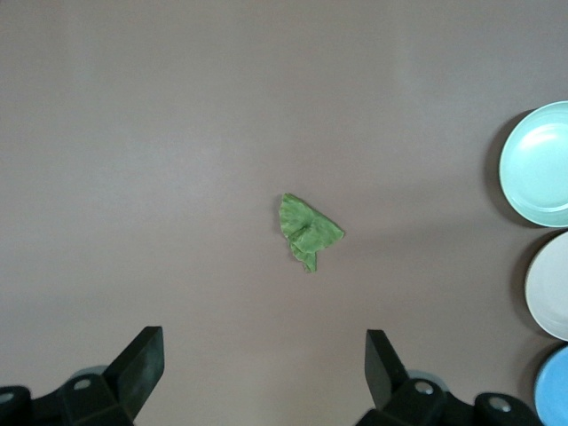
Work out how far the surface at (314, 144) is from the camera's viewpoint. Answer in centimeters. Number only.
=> 56.8
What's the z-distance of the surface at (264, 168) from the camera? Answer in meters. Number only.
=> 0.574
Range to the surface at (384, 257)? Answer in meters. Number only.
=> 0.586
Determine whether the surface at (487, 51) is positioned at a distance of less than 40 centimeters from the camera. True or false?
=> false
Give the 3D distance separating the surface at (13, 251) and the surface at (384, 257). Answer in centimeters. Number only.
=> 64.3
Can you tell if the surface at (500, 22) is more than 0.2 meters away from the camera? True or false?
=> true
